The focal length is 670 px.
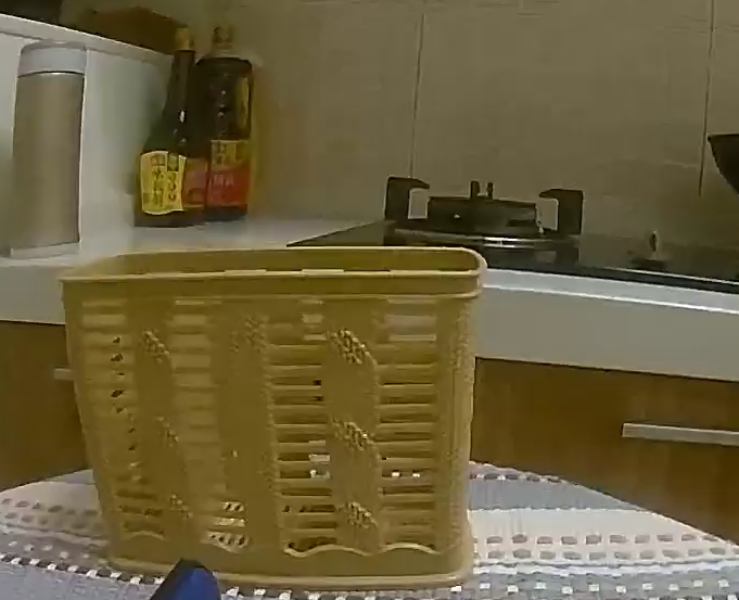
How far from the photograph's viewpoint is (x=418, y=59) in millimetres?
993

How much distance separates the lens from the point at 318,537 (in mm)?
281

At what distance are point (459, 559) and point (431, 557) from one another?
0.56 inches

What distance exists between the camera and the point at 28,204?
0.56 meters

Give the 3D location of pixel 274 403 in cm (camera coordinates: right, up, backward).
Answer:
(-3.9, -4.1, -26.8)

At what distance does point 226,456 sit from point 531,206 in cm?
54.9

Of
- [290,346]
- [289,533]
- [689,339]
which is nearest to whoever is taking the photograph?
[290,346]

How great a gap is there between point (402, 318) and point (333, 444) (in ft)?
0.20

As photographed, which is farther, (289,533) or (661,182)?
(661,182)

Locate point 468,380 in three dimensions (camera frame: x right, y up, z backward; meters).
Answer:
(0.040, -0.032, -0.266)

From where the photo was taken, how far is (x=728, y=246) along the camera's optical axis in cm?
92.5

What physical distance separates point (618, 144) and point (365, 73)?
0.41m

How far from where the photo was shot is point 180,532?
288 mm

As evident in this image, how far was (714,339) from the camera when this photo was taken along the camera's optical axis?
40.7 cm

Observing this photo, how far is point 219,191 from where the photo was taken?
3.035 feet

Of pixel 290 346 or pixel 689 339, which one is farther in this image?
pixel 689 339

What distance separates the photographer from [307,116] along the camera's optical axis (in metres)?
1.05

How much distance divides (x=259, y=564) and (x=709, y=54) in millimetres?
963

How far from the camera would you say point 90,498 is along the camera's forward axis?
369 mm

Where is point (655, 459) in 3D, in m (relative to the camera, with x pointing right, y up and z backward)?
(0.207, -0.114, -0.443)

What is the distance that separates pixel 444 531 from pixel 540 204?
53.7 centimetres

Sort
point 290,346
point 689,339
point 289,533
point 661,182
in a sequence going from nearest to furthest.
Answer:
point 290,346, point 289,533, point 689,339, point 661,182
